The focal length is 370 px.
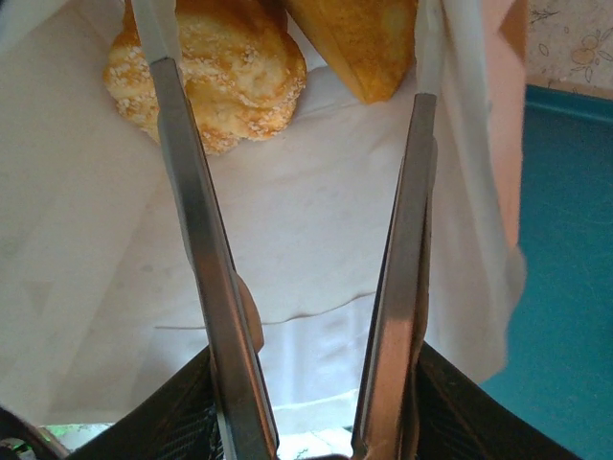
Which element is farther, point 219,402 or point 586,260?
point 586,260

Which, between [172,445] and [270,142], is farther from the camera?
[270,142]

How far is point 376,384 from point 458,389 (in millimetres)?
18

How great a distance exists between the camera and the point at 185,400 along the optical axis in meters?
0.066

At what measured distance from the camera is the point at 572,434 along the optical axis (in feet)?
0.790

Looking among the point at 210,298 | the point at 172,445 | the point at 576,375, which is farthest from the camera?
the point at 576,375

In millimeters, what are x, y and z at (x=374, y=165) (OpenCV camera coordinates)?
(51, -52, 286)

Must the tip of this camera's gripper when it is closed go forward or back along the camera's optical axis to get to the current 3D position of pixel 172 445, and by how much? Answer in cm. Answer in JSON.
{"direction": "back", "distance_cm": 3.4}

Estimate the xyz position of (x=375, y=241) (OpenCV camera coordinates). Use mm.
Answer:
(51, 6, 281)

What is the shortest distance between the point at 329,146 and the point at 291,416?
222 millimetres

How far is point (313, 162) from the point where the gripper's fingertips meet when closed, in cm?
23.0

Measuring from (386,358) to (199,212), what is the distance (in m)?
0.057

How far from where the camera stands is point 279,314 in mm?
307

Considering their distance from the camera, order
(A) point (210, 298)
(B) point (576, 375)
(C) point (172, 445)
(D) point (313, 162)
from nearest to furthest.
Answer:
1. (C) point (172, 445)
2. (A) point (210, 298)
3. (B) point (576, 375)
4. (D) point (313, 162)

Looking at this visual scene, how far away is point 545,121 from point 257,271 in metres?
0.242

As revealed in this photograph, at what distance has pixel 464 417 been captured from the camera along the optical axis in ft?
0.197

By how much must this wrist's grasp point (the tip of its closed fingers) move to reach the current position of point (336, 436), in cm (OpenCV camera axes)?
(2.1, 12.8, 19.7)

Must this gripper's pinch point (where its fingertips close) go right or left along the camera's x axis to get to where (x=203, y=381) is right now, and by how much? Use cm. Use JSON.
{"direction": "left", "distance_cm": 2.3}

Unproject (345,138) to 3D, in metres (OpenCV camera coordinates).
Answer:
(0.030, -0.076, 0.299)

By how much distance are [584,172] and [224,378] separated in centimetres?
27.1

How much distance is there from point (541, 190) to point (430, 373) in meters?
0.231

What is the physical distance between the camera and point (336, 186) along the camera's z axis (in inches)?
11.74

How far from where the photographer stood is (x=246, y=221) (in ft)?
1.059

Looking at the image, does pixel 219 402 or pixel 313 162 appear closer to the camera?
pixel 219 402

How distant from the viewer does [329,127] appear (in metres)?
0.305

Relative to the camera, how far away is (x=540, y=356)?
24.8 cm

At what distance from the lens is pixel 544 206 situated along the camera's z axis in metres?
0.252
